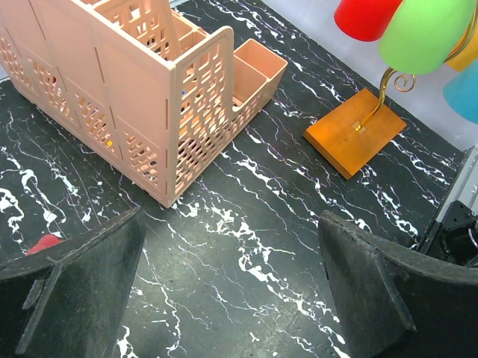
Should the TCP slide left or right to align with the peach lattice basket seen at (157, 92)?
left
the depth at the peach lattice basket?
23.6 cm
